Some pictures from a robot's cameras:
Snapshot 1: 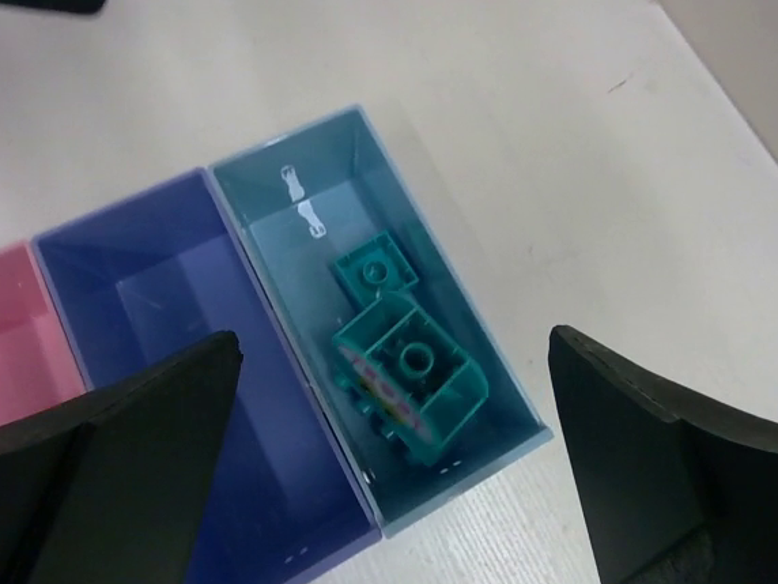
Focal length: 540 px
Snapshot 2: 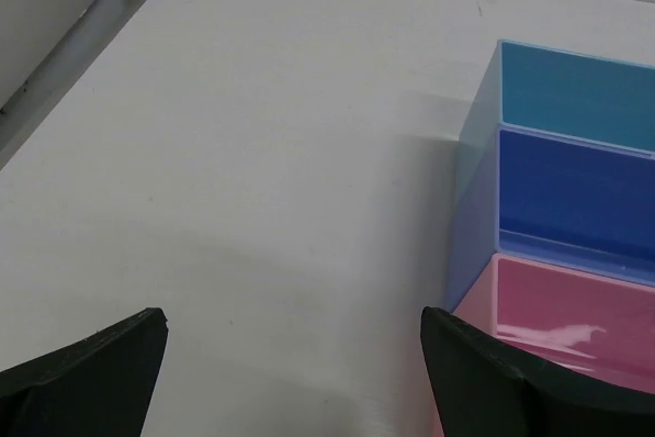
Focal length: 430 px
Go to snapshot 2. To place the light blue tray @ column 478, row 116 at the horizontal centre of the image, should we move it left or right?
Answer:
left
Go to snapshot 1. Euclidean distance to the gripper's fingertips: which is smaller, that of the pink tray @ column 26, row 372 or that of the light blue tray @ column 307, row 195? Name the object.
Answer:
the light blue tray
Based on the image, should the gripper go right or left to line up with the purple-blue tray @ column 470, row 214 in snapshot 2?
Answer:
right
